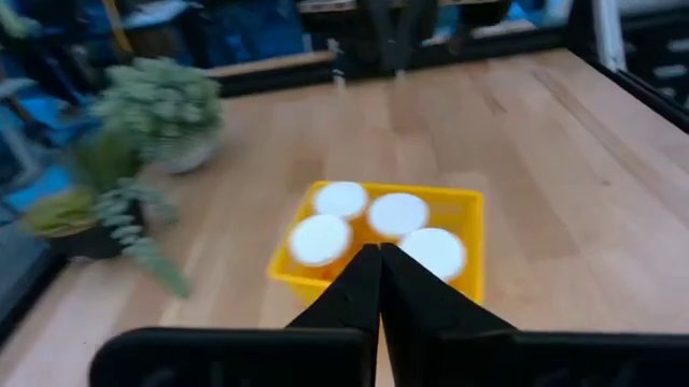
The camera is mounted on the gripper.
Prompt: If the robot kept only the right half of the image, would the part of the yellow basket @ <455, 204> still be visible?
Response: yes

Prompt: If this photo were printed on thin paper and viewed from the printed side, on which side would the yellow basket @ <455, 204> be: left or right?
Response: right

